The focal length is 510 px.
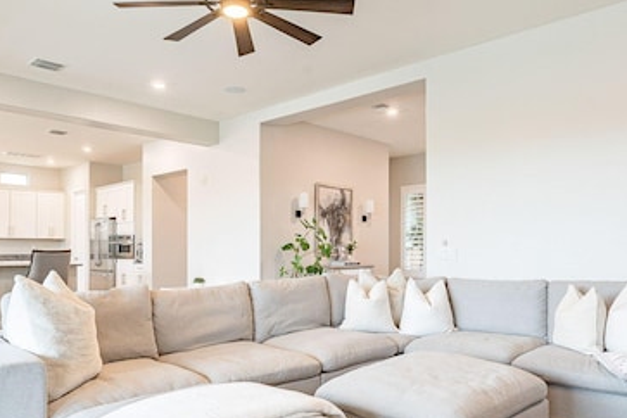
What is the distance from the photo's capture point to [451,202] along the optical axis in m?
4.53

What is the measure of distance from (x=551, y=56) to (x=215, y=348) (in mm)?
3301

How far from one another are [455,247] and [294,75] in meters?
2.29

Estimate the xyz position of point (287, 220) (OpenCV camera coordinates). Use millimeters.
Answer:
(-330, 159, 6362)

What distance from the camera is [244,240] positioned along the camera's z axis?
20.6 feet

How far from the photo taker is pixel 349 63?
15.8 ft

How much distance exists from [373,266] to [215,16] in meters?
5.10

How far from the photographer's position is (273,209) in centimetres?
622

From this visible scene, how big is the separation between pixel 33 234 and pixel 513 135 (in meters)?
9.52

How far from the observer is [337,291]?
4176 mm

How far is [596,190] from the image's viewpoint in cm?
375

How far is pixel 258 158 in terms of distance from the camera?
623 cm

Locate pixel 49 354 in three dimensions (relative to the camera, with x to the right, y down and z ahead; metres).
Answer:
(-1.15, 0.64, 2.13)

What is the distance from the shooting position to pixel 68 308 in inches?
90.6

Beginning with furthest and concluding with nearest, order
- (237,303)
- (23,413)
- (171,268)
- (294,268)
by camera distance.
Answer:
(171,268) > (294,268) > (237,303) > (23,413)

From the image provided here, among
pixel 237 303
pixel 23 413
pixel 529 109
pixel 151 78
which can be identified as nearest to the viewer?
pixel 23 413

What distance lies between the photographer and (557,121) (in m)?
3.99

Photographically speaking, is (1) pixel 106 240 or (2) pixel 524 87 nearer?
(2) pixel 524 87

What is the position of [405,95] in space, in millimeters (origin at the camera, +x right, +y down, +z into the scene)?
(968, -1180, 5564)

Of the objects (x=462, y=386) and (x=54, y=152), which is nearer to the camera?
(x=462, y=386)

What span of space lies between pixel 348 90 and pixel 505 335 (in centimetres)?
299

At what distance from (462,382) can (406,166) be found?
7.00 metres

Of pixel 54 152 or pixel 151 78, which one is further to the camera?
pixel 54 152
